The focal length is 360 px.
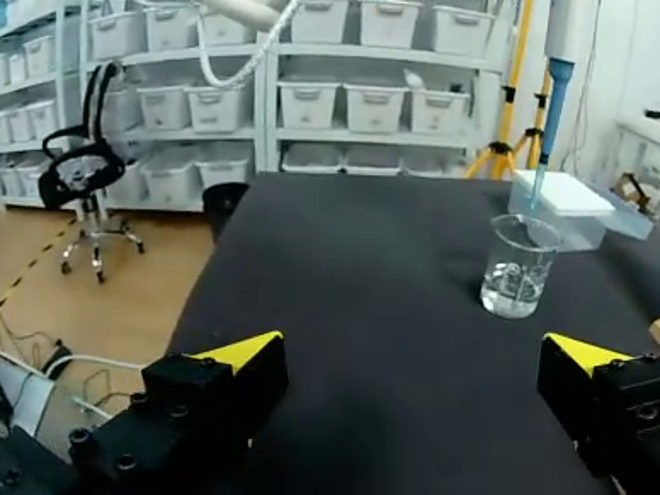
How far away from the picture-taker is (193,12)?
1.394 meters

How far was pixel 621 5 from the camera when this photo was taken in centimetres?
145.8

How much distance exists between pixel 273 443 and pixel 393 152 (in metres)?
1.874

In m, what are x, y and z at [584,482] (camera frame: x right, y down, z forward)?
(0.151, 0.164, 0.154)

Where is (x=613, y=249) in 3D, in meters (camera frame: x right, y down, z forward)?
(0.386, 0.012, 0.384)

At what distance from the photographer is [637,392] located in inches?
2.04

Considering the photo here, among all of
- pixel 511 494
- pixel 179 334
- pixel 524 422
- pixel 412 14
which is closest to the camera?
pixel 511 494

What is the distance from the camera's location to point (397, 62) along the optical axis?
69.44 inches

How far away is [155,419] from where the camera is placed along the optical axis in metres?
0.070

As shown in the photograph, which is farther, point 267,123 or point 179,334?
point 267,123

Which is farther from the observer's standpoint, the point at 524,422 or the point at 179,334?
the point at 179,334

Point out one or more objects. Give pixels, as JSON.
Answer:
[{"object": "beaker", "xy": [517, 267]}]

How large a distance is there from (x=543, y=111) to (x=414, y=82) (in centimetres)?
75.7

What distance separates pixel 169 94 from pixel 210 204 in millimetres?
602

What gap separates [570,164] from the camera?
2145 millimetres

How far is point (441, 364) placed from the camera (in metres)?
0.265

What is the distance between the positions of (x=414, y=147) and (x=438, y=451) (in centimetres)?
191.1

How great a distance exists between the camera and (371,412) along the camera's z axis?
23.4 cm
